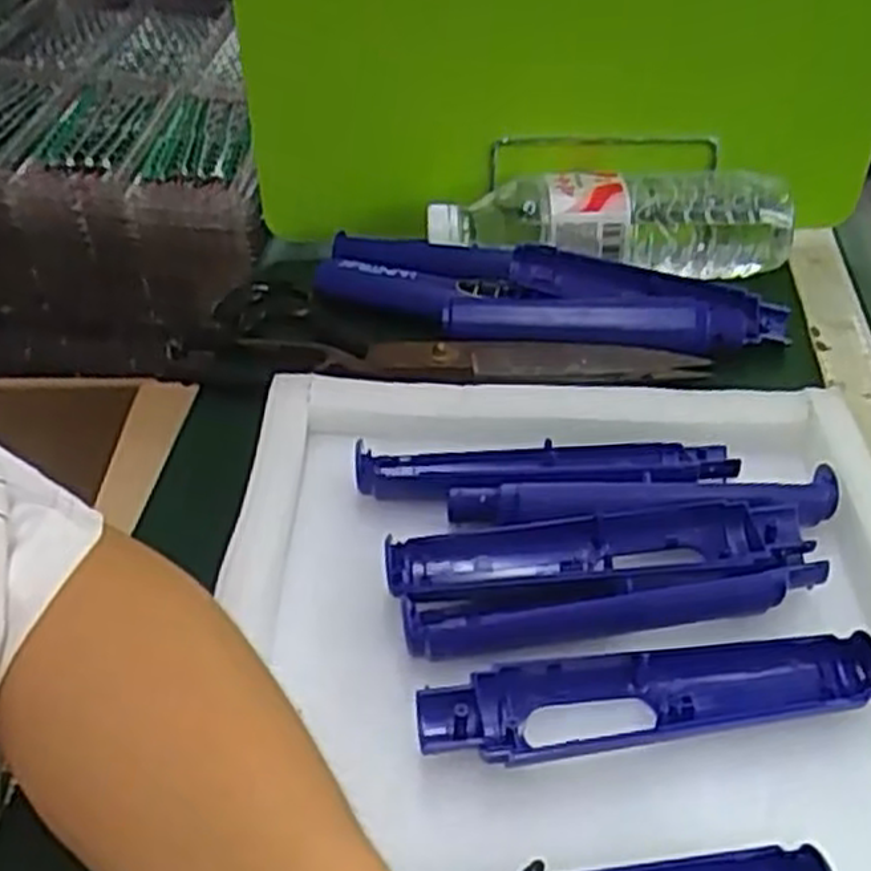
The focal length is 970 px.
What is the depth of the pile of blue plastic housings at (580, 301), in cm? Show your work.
Opposite edges: (317, 278), (788, 310)
Real size ≈ 27.4 cm
Size in the image = sqrt((788 - 317)^2 + (310 - 278)^2) = 472 px
Depth = focal length * real size / size in the image = 970 * 27.4 / 472 = 56.3 cm
